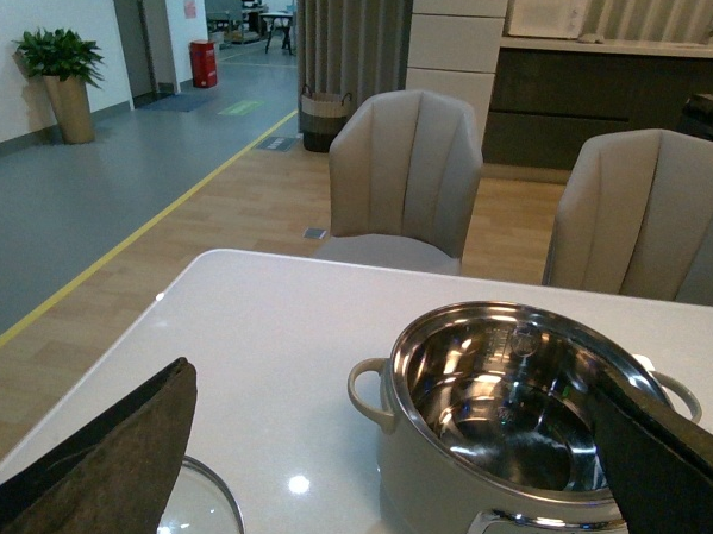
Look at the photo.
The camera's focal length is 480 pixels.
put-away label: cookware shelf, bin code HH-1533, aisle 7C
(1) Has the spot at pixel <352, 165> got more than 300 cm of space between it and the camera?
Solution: no
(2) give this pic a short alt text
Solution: empty metal pot on a white table
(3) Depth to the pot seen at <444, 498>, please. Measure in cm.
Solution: approximately 34.6 cm
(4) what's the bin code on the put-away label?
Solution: HH-1533
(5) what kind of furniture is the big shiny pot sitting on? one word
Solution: table
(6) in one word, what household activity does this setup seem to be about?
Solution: cooking
